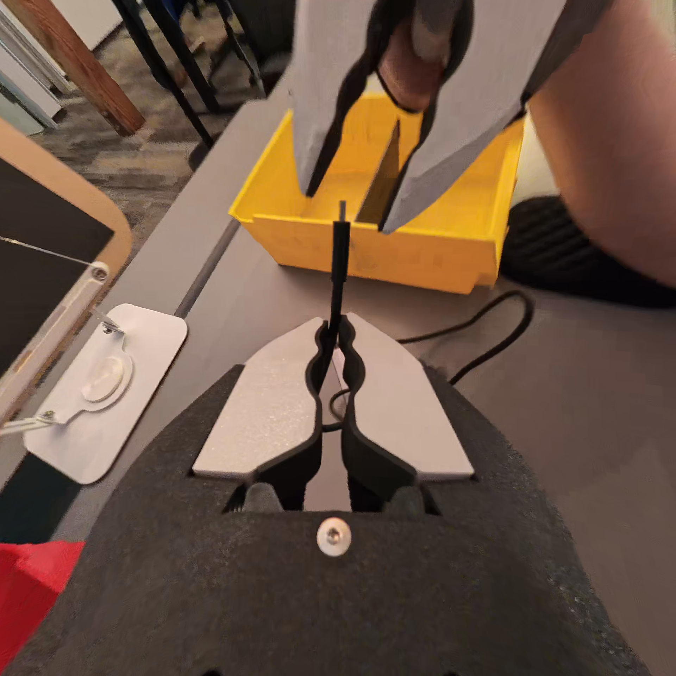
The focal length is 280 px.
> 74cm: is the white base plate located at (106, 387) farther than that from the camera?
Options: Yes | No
No
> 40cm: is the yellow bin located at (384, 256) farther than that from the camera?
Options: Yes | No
No
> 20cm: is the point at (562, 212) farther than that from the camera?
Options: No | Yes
Yes
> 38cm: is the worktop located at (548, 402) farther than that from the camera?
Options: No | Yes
No
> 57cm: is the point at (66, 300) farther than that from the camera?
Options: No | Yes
No
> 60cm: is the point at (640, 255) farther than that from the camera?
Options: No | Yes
No
